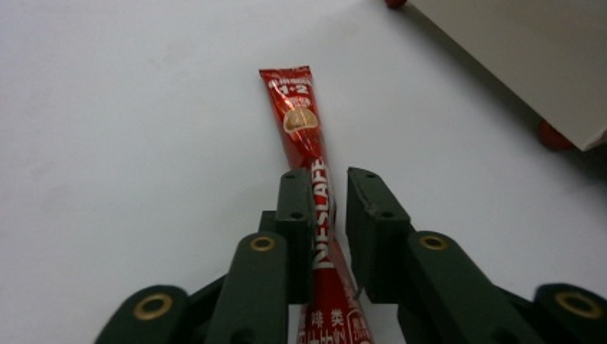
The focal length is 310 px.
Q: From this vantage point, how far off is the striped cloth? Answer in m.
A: There isn't a striped cloth in this view.
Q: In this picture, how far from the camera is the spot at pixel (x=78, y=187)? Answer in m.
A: 0.132 meters
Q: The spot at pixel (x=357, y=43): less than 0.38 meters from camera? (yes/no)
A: Yes
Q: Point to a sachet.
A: (x=305, y=138)
